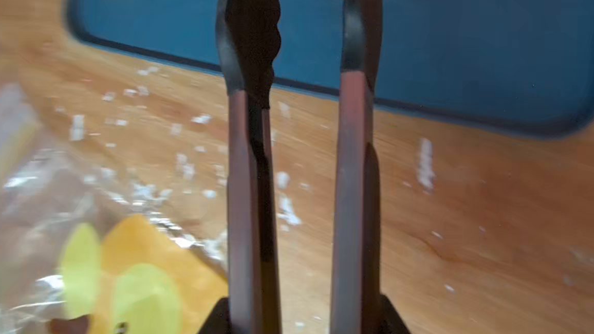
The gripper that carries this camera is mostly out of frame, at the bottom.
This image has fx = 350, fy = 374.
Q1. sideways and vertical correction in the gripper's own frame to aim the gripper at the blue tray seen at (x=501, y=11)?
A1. 125 millimeters to the right, 46 millimeters up.

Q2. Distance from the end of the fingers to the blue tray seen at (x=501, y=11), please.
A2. ~213 millimeters.

